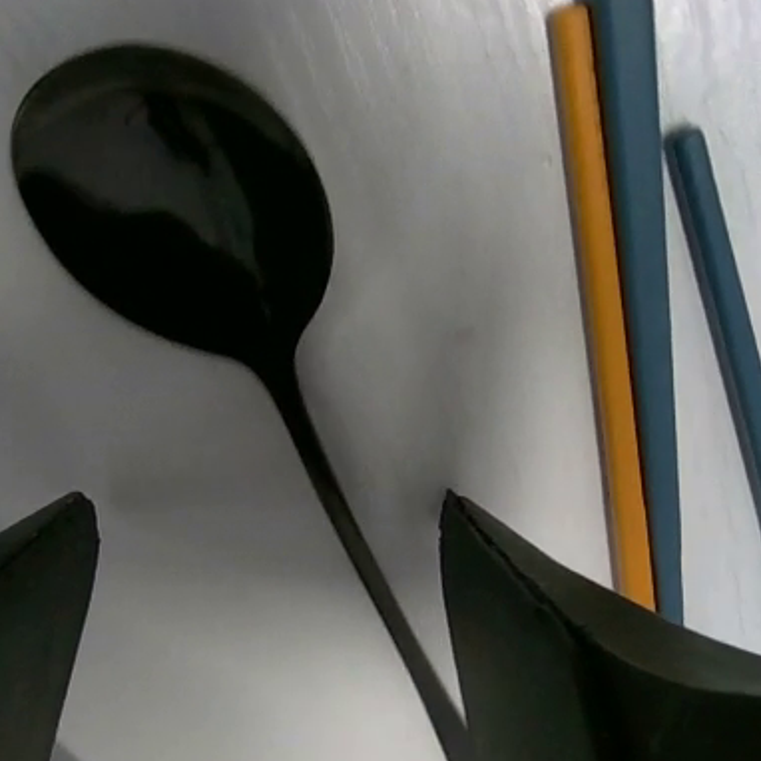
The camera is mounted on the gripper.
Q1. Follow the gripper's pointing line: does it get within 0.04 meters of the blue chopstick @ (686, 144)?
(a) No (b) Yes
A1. (a)

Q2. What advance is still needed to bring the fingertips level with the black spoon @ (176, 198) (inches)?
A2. 0.5 inches

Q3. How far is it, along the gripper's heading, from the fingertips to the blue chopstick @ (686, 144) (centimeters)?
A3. 1.5 centimeters

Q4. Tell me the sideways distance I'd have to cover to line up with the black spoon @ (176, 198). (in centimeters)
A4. left 1.1 centimeters

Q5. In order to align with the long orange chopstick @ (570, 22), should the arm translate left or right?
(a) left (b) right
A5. (b)

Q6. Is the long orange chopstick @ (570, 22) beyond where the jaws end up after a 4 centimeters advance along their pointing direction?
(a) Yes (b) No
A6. (b)

